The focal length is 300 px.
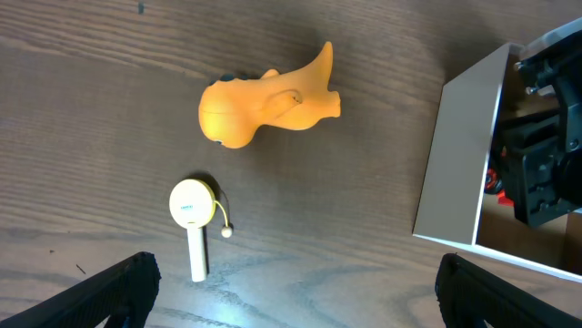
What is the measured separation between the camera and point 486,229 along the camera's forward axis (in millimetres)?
338

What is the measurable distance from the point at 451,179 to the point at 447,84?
131 mm

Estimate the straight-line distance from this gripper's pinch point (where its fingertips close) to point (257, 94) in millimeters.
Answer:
206

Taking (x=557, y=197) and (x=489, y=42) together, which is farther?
(x=489, y=42)

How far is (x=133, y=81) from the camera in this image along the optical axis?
1.079ft

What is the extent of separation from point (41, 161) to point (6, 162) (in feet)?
0.109

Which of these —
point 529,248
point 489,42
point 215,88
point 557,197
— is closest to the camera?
point 557,197

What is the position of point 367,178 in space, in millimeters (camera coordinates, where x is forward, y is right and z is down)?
(337, 85, 16)

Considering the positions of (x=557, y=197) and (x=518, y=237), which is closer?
(x=557, y=197)

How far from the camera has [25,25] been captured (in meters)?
0.328

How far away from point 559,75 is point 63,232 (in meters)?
0.440

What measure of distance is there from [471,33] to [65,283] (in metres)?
0.547

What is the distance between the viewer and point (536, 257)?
33.9 centimetres

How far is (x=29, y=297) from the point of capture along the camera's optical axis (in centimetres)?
29.0

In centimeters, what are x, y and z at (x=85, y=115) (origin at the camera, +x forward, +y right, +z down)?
(31.9, -22.6, -5.4)

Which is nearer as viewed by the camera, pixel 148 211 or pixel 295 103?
pixel 295 103

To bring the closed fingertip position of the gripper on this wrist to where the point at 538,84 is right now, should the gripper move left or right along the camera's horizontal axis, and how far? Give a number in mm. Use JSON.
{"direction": "right", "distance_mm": 165}

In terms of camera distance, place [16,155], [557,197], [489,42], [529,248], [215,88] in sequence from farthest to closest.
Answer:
[489,42]
[529,248]
[16,155]
[215,88]
[557,197]

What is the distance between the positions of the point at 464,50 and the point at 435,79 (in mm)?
59

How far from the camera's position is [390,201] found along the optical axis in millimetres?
335

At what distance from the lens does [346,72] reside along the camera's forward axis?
35.2cm

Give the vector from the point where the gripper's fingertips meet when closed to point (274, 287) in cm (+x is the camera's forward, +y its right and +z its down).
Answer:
(21.6, -1.9, 9.6)

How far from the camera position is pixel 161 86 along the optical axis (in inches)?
13.03

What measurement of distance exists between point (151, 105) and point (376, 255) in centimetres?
30.0

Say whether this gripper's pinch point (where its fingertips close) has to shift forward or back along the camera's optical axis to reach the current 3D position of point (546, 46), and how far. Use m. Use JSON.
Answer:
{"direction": "forward", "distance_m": 0.087}

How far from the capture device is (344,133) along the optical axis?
0.341 metres

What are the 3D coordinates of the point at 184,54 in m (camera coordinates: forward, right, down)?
(0.338, -0.126, -0.127)
